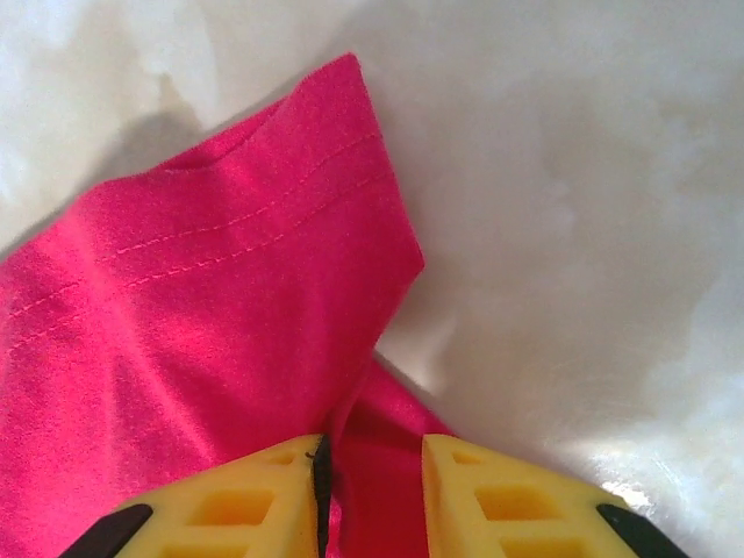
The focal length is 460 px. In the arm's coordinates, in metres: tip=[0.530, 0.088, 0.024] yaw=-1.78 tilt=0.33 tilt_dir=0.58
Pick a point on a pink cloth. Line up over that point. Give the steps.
Pink cloth: pixel (210, 314)
Going straight down, the gripper lands at: (377, 451)
Error right in the picture ≈ -0.033 m
Error up in the picture ≈ 0.028 m
Picture right, in the arm's axes = (cos(yaw), sin(yaw)) = (cos(-1.78), sin(-1.78)) = (-0.208, -0.978)
Picture up, in the arm's axes = (-sin(yaw), cos(yaw)) = (0.978, -0.208)
Move = error right · picture right + error up · picture up = -0.033 · (-0.208, -0.978) + 0.028 · (0.978, -0.208) = (0.034, 0.026) m
New position = tip + move = (0.530, 0.088) + (0.034, 0.026) = (0.564, 0.114) m
Length of the move = √(0.034² + 0.026²) = 0.043 m
Lined up to begin with (within 0.02 m)? 0.043 ≥ 0.02, so no
